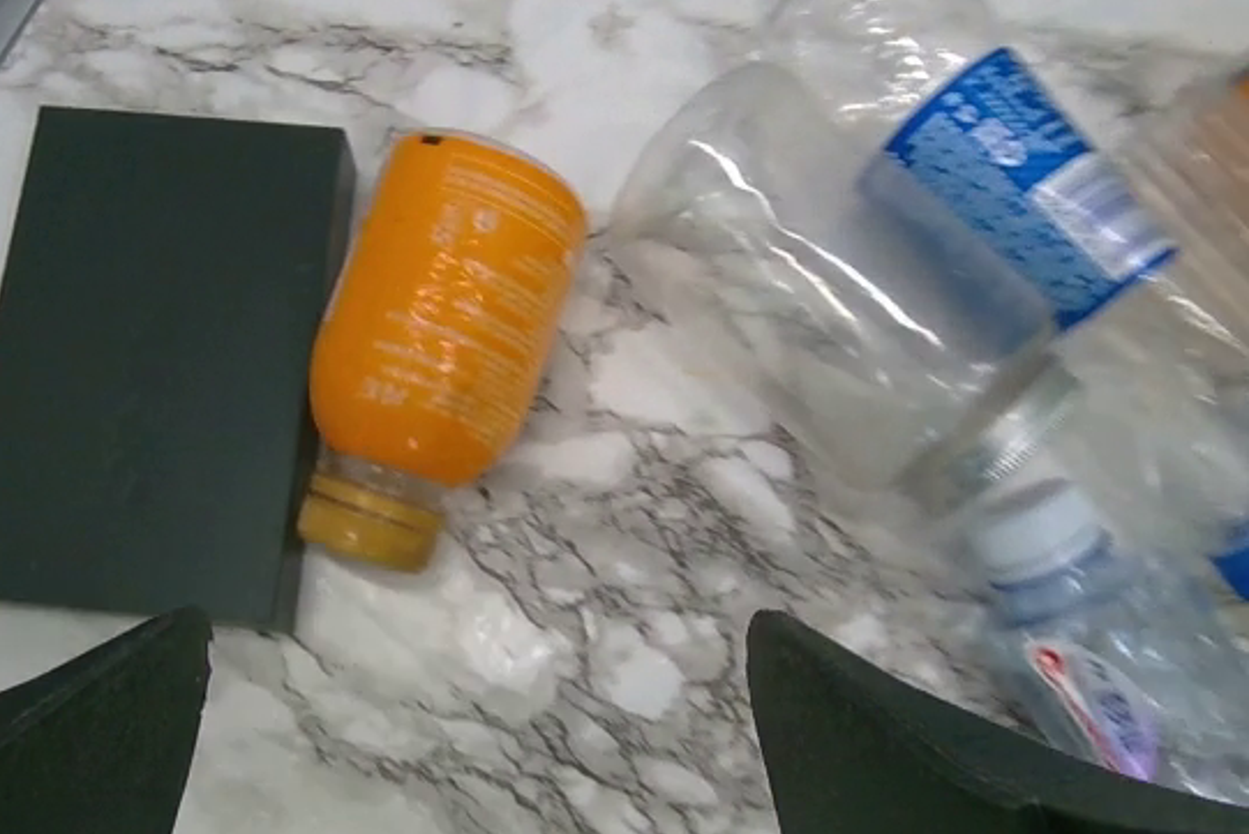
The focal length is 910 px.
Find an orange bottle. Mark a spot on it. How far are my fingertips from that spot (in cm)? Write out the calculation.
Where the fingertips would meet: at (476, 632), depth ≈ 14.9 cm
Orange bottle: at (455, 280), depth ≈ 23.6 cm
Forward = object depth − fingertip depth = 23.6 − 14.9 = 8.7 cm
Right of the fingertips ≈ -0.9 cm
Down from the fingertips ≈ -8.0 cm
Total distance = √(forward² + right² + down²) = √(8.7² + (-0.9)² + (-8.0)²) = 11.9 cm
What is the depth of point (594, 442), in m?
0.291
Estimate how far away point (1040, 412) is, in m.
0.229
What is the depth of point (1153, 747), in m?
0.251
